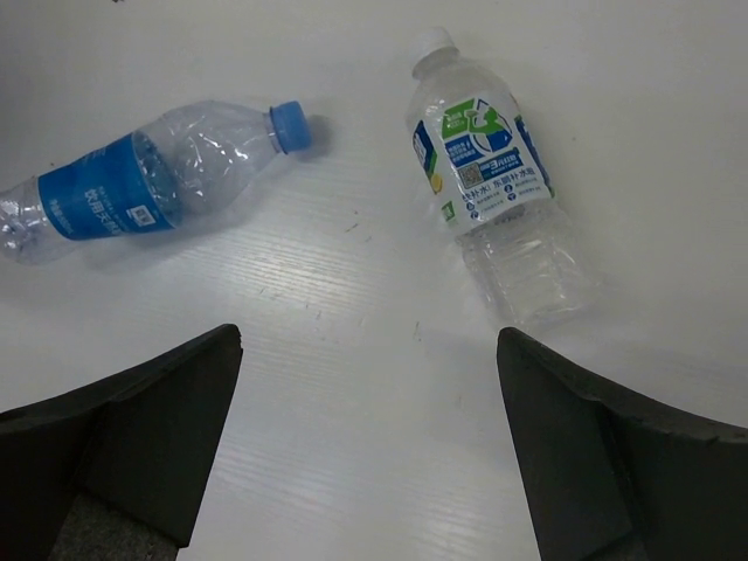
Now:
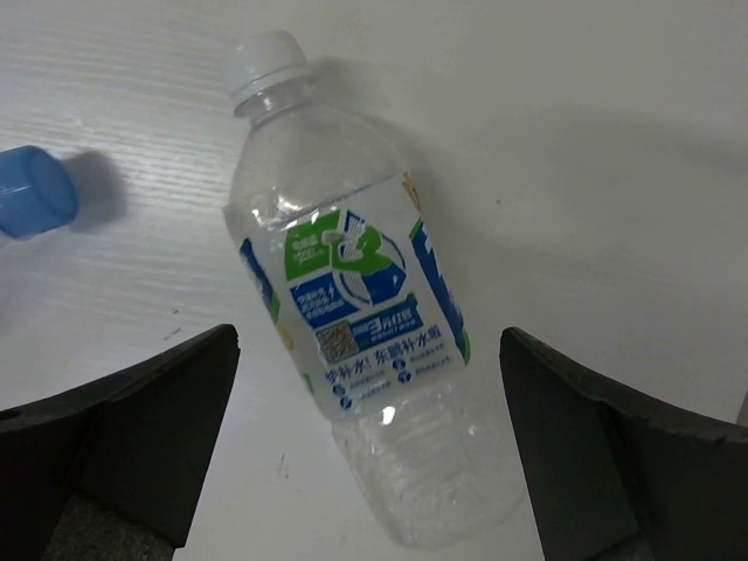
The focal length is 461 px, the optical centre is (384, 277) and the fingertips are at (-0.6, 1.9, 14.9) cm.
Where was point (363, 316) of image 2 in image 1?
[486, 159]
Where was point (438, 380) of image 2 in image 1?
[533, 202]
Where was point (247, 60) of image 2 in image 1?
[422, 38]
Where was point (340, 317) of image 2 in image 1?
[472, 160]
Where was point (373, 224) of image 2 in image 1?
[493, 107]
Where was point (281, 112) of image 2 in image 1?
[438, 68]
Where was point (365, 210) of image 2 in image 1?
[488, 99]
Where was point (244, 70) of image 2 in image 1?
[420, 44]
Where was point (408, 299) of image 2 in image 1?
[513, 150]
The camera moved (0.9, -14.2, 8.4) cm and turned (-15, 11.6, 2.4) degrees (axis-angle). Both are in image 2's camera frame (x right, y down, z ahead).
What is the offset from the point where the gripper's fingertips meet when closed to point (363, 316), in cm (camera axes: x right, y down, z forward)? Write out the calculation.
In image 1: (486, 159)
Lens distortion: small
Corrected for the turn = (486, 159) rotated by (15, -11.6, -2.4) degrees = (388, 20)
Shift in y = 20 - 316 = -296 px
Pixels from centre = 20 - 277 = -257 px
Depth = (focal length · move down - pixels from centre · move ahead) / shift = (461 · (-14.2) - (-257) · 8.4) / (-296) = (-6546.2 - (-2158.8)) / (-296) = -4387.4 / (-296) = 14.8 cm
Right of the camera = (x - centre x) · depth / focal length = (363 - 384) · 14.8 / 461 = -0.7 cm
Down from the camera = (y - centre y) · depth / focal length = (316 - 277) · 14.8 / 461 = 1.3 cm
Offset = (right, down, depth) - fingertips = (-0.7, 1.3, 14.8) - (-0.6, 1.9, 14.9) = (-0.1, -0.6, -0.1) cm
Between the fingers? yes
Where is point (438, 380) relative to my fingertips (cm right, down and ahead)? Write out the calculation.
In image 1: (533, 202)
Lens distortion: small
Corrected for the turn = (533, 202) rotated by (15, -11.6, -2.4) degrees = (436, 71)
Shift in y = 71 - 380 = -309 px
Pixels from centre = 71 - 277 = -206 px
Depth = (focal length · move down - pixels from centre · move ahead) / shift = (461 · (-14.2) - (-206) · 8.4) / (-309) = (-6546.2 - (-1730.4)) / (-309) = -4815.8 / (-309) = 15.6 cm
Right of the camera = (x - centre x) · depth / focal length = (438 - 384) · 15.6 / 461 = 1.8 cm
Down from the camera = (y - centre y) · depth / focal length = (380 - 277) · 15.6 / 461 = 3.5 cm
Offset = (right, down, depth) - fingertips = (1.8, 3.5, 15.6) - (-0.6, 1.9, 14.9) = (2.4, 1.6, 0.7) cm
Between the fingers? maybe
